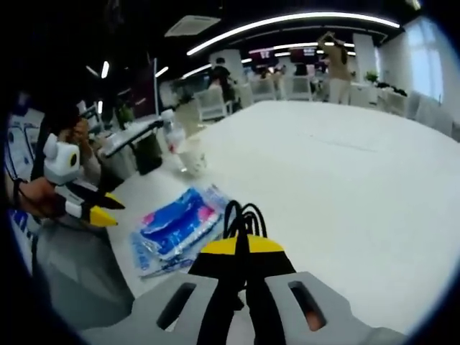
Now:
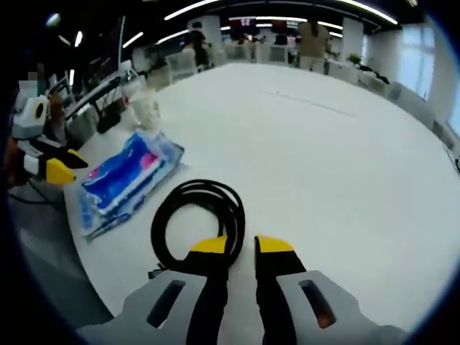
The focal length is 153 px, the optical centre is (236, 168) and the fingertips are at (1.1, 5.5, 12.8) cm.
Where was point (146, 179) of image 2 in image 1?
[206, 231]
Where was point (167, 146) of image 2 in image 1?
[223, 200]
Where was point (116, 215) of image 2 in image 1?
[178, 260]
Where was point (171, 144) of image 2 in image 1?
[227, 199]
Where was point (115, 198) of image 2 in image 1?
[176, 245]
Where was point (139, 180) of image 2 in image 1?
[200, 232]
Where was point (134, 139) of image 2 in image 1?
[192, 193]
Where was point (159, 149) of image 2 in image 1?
[216, 203]
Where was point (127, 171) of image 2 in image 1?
[185, 221]
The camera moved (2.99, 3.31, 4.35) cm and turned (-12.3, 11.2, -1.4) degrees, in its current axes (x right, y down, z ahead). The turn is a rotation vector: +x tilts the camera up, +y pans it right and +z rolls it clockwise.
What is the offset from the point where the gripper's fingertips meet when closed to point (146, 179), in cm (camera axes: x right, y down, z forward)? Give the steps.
Match in image 1: (206, 231)
Lens distortion: too large to triangulate
Depth by eye ≈ 18.2 cm
Right of the camera ≈ -12.4 cm
Down from the camera ≈ 1.5 cm
From the fingertips = (right, down, depth) − fingertips = (-12.4, 1.5, 18.2) − (1.1, 5.5, 12.8) = (-13.5, -4.0, 5.4) cm
Would closing now pinch that exact spot? no
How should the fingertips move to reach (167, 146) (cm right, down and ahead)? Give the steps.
Match in image 1: (223, 200)
Lens distortion: too large to triangulate
Depth by eye ≈ 21.0 cm
Right of the camera ≈ -10.4 cm
Down from the camera ≈ -3.3 cm
From the fingertips = (right, down, depth) − fingertips = (-10.4, -3.3, 21.0) − (1.1, 5.5, 12.8) = (-11.5, -8.8, 8.2) cm
Would closing now pinch that exact spot? no
